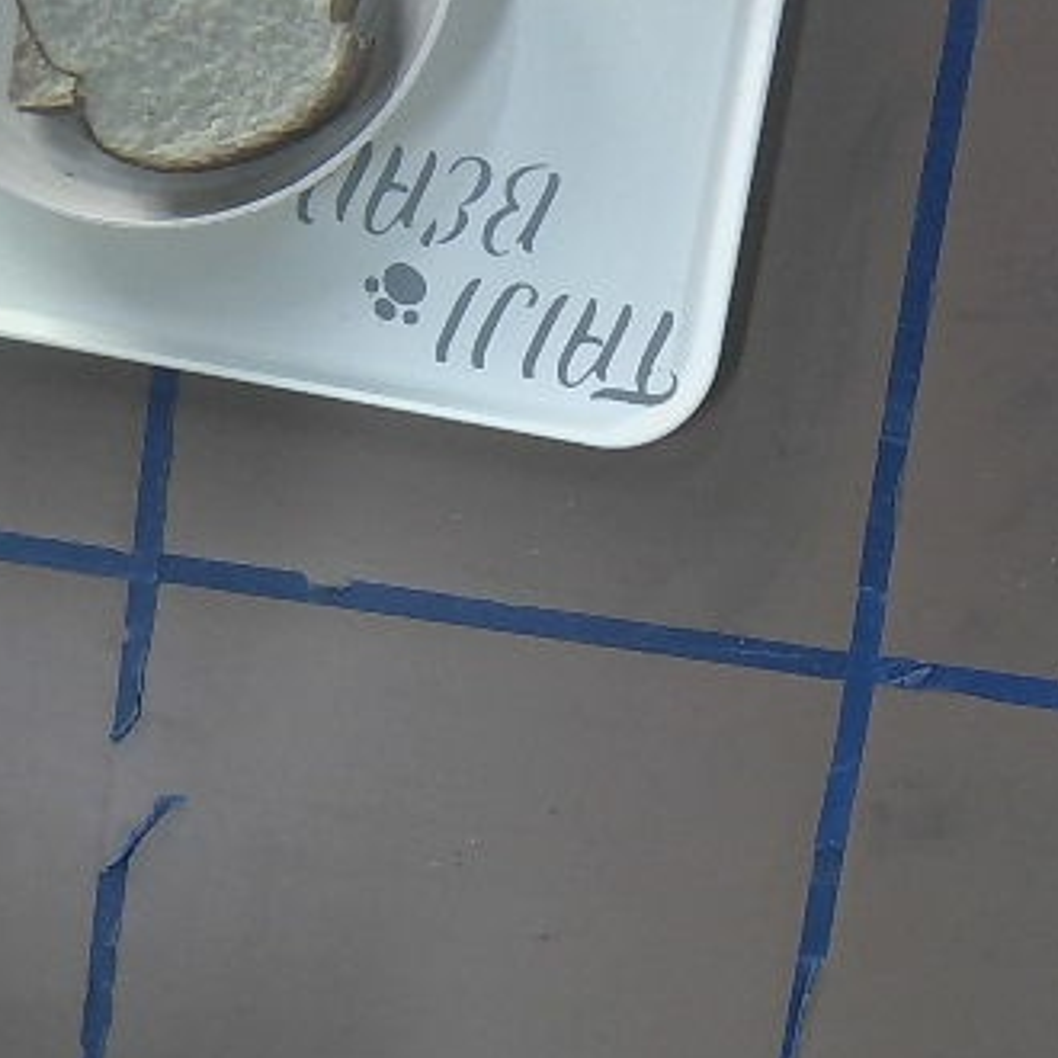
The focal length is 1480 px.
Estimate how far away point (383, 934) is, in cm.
51.1
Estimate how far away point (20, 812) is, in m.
0.508
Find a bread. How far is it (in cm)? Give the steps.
Pixel: (187, 17)
Edge pixels: (20, 30), (354, 30)
Apparent size = 354 − 20 = 334 px
Actual size ≈ 10.4 cm
Depth = focal length × actual size ÷ apparent size = 1480 × 10.4 ÷ 334 = 46.1 cm
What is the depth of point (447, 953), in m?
0.512
